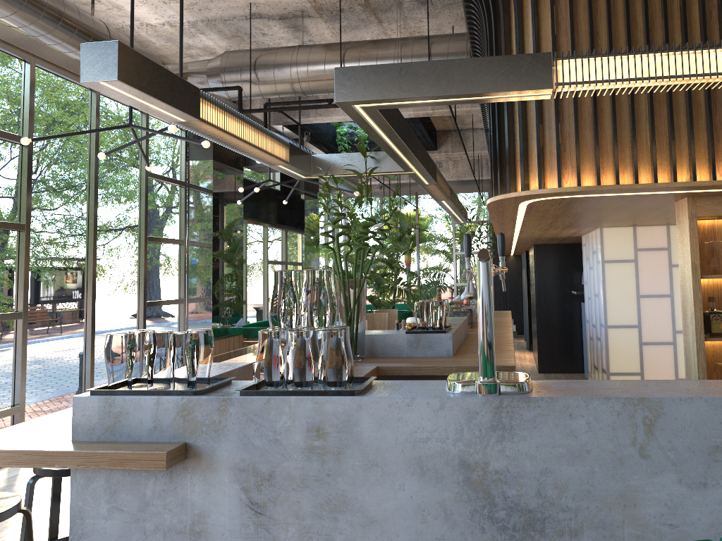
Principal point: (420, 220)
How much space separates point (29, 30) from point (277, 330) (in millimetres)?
4029

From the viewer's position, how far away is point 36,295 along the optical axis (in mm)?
6014

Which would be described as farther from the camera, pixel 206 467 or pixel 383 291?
pixel 383 291

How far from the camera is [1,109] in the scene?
18.6 feet

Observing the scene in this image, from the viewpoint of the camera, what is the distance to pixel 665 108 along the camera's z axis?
350 cm

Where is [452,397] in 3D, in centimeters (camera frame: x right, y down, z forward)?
(10, 56, 199)

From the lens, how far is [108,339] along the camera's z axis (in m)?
2.20

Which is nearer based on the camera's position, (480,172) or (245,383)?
(245,383)

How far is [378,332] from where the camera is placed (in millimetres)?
4285

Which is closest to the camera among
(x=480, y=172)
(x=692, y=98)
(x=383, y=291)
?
(x=692, y=98)

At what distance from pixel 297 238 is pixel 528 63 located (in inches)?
420

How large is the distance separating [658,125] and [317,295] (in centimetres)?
231

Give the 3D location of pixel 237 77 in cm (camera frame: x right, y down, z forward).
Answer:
(-192, -150, 653)

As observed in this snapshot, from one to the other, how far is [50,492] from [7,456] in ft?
11.0

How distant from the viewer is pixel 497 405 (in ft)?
6.46

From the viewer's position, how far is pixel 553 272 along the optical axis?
989 cm

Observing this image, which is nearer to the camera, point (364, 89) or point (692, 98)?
point (364, 89)

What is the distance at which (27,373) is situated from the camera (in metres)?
5.86

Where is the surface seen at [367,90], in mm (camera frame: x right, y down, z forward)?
(-220, -536, 2582)

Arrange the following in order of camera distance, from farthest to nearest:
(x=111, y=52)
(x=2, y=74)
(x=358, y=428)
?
1. (x=2, y=74)
2. (x=111, y=52)
3. (x=358, y=428)

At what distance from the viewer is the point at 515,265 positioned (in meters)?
16.0

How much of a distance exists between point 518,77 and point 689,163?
146cm

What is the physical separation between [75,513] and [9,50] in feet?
16.7
